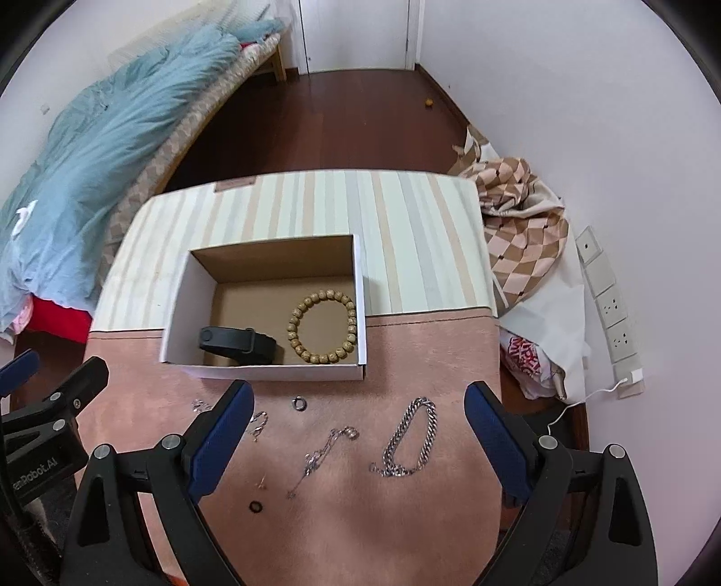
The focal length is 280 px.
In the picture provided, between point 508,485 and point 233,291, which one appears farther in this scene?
point 233,291

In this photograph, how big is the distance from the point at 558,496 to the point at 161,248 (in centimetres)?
47.8

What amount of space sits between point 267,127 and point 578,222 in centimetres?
149.2

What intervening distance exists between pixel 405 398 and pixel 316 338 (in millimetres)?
108

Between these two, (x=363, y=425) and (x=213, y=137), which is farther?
(x=213, y=137)

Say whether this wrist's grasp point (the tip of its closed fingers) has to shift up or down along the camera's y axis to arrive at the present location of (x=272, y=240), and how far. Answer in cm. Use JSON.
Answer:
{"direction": "up", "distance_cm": 9.8}

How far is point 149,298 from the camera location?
0.30 m

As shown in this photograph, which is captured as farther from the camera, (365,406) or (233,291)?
(233,291)

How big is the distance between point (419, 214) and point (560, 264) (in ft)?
1.68

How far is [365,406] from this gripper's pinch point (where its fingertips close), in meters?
0.14

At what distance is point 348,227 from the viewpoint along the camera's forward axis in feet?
1.11

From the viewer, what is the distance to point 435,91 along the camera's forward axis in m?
1.41

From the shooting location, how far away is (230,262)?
0.27 metres

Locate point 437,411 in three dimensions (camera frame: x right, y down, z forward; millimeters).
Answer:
(77, 101, 247)

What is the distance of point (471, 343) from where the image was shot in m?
0.28

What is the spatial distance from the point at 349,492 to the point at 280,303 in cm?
20.8

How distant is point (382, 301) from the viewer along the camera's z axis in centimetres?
29.7

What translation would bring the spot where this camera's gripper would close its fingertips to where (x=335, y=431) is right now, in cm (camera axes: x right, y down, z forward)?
(-2.3, 8.1, 11.3)

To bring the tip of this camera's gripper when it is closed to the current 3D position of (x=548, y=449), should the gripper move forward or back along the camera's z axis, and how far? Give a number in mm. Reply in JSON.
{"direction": "back", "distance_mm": 69}

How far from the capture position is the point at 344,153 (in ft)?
3.58

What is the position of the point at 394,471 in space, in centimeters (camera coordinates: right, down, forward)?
(3.3, 15.3, 22.4)

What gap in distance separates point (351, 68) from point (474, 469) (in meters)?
2.55

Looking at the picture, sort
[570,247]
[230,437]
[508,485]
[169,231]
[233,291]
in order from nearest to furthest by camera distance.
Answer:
[508,485]
[230,437]
[233,291]
[169,231]
[570,247]

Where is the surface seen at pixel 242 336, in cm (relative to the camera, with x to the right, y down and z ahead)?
(-10.3, 2.6, 23.1)

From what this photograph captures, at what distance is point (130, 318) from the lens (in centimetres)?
29.3

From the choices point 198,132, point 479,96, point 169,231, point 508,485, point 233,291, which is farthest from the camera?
point 479,96

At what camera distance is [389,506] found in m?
0.21
